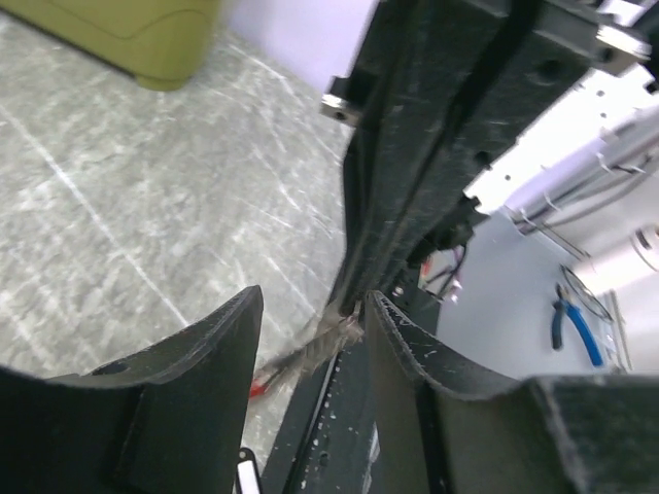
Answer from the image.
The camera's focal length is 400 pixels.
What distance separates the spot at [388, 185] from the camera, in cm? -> 14.1 cm
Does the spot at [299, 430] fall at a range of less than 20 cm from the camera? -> No
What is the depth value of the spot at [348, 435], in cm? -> 41.0 cm
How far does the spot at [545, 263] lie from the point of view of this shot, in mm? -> 779 mm
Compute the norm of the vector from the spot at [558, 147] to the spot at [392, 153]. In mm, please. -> 354 mm
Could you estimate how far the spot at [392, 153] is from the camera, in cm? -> 13.6 cm
